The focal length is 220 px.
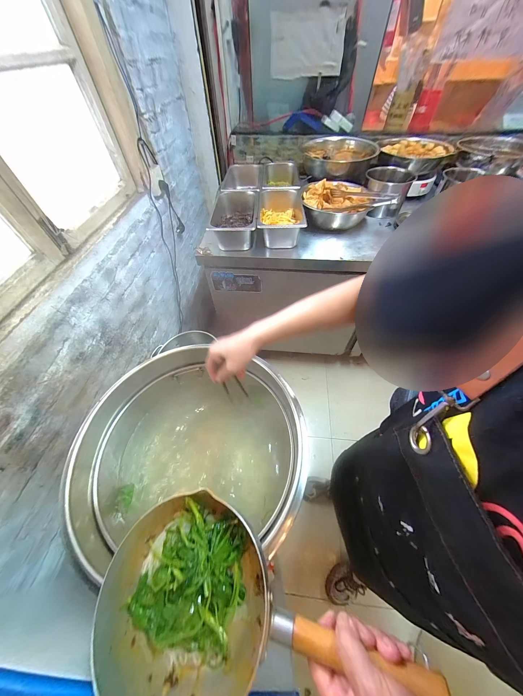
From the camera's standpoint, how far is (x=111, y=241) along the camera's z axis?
0.702 m

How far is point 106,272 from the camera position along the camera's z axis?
67.8 centimetres

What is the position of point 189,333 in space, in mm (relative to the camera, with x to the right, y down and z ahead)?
(-303, -61, 931)

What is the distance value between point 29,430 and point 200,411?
1.214 feet

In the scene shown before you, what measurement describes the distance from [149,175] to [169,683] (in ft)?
4.068

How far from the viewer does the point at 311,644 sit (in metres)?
0.219

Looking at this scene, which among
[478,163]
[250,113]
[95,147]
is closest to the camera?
[95,147]

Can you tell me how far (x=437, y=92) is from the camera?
3.299 feet

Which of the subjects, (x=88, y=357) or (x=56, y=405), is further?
(x=88, y=357)

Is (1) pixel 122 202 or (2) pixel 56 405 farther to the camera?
(1) pixel 122 202

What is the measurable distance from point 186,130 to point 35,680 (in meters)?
1.584

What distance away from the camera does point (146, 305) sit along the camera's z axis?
888mm

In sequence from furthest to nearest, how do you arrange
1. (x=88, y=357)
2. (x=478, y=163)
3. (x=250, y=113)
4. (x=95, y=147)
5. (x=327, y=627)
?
(x=250, y=113) → (x=478, y=163) → (x=95, y=147) → (x=88, y=357) → (x=327, y=627)

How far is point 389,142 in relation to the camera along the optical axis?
104.7 cm

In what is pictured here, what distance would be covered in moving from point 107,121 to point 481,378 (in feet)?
3.635

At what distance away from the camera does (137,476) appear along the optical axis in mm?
557

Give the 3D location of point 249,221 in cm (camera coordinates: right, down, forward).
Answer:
(-4.9, -49.7, 87.3)

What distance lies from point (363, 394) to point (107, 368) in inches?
50.83

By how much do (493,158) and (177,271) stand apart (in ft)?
4.769

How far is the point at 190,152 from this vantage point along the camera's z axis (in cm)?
107.7

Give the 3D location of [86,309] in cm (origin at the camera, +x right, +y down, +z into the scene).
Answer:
(-48.5, -10.6, 61.4)

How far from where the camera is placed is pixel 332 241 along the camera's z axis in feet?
2.896

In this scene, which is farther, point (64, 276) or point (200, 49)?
point (200, 49)
